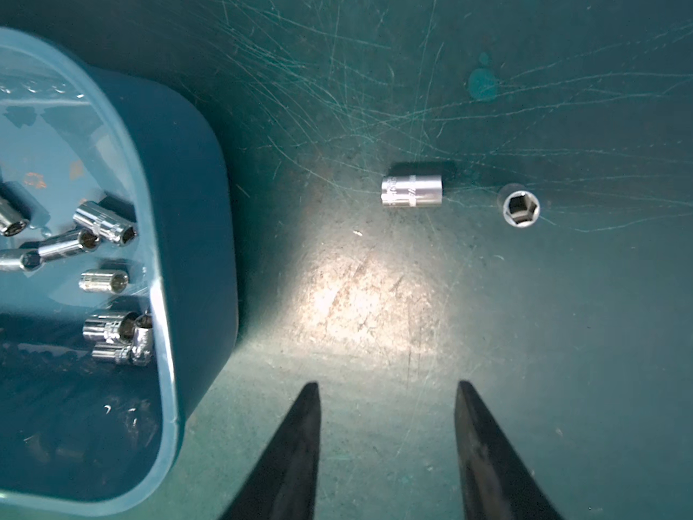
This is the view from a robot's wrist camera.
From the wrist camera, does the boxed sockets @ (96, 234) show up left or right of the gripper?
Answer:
Left!
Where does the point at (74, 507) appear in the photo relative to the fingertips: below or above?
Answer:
In the photo, the point at (74, 507) is below the fingertips.
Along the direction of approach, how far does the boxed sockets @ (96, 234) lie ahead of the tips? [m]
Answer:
About 0.100 meters along the axis.
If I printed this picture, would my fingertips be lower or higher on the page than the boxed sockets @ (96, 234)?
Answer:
The fingertips are lower in the picture.
